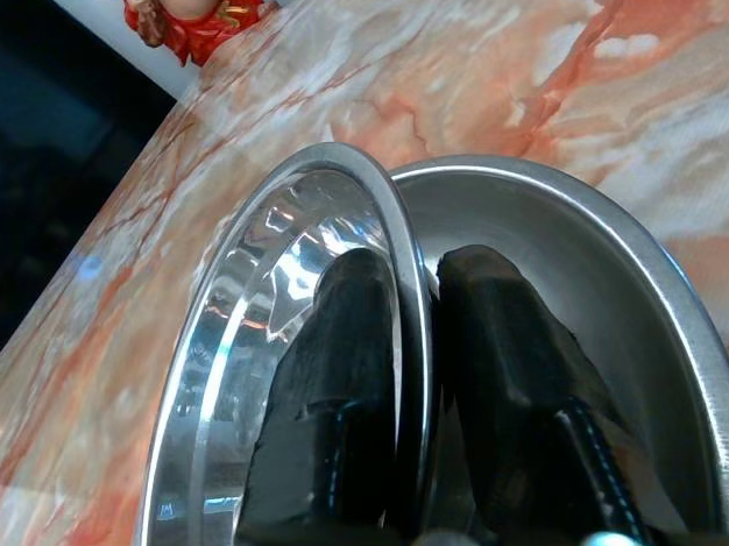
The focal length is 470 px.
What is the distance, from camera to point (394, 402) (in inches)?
2.58

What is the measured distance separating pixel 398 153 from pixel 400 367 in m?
0.200

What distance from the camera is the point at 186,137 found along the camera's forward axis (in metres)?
0.609

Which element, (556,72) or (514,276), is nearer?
(514,276)

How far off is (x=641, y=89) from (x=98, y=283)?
0.552m

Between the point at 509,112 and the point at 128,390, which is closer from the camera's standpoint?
the point at 509,112

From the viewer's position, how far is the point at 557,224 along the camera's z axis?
0.133m

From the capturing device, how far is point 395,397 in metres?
0.071

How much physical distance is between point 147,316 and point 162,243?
0.302ft

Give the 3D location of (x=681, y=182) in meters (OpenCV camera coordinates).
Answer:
(0.098, -0.028, 0.144)

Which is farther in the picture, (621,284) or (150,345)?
(150,345)

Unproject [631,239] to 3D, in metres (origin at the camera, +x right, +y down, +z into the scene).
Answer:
(0.059, -0.007, 0.103)

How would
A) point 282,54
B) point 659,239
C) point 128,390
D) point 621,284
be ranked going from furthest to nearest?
point 282,54 > point 128,390 > point 659,239 > point 621,284

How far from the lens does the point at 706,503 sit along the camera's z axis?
3.11 inches

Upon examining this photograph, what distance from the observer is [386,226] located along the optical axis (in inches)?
3.64

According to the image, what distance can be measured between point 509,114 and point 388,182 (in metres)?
0.137

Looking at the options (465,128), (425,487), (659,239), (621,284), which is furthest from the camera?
(465,128)

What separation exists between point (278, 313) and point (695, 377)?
13.1cm

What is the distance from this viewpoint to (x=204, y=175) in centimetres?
47.5

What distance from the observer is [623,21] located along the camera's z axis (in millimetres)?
195

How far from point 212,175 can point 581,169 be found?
0.372 m

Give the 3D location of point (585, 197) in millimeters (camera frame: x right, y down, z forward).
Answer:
(59, -20, 126)

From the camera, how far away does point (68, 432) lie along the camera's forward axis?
0.380 meters
